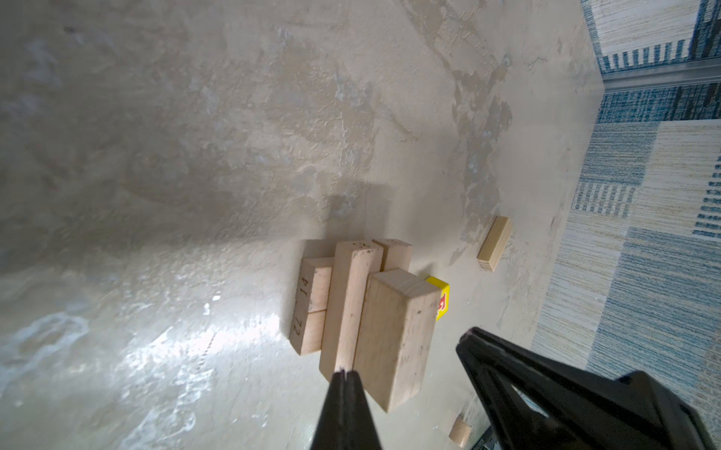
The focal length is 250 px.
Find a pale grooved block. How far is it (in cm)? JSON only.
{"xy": [401, 299], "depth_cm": 12.2}
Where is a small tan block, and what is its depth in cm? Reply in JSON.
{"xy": [396, 250], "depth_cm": 15.3}
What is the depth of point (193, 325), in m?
0.116
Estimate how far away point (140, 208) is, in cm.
9.6
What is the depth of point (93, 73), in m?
0.081
